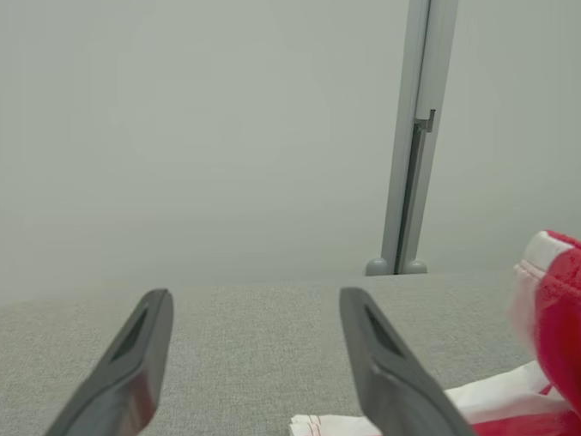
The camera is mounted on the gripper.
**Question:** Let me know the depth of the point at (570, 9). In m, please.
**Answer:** Its depth is about 0.671 m.

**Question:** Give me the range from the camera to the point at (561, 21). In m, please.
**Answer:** Roughly 0.676 m from the viewpoint.

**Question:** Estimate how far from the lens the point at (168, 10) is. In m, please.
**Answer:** It's about 0.640 m away.

